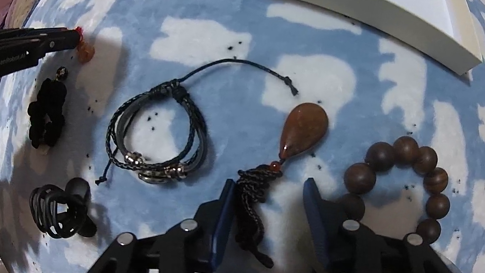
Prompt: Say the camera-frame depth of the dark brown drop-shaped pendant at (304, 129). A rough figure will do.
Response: 12 cm.

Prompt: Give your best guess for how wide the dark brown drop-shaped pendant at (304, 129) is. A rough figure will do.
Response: 2 cm.

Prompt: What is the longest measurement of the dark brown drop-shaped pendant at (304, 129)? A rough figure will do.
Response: 4 cm.

